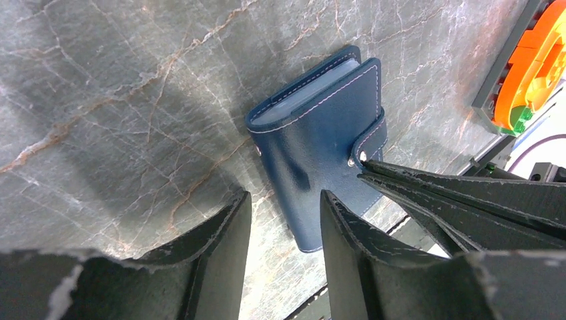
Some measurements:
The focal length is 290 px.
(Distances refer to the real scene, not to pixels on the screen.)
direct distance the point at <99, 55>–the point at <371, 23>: 13 cm.
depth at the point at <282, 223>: 18 cm.
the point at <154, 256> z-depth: 7 cm.
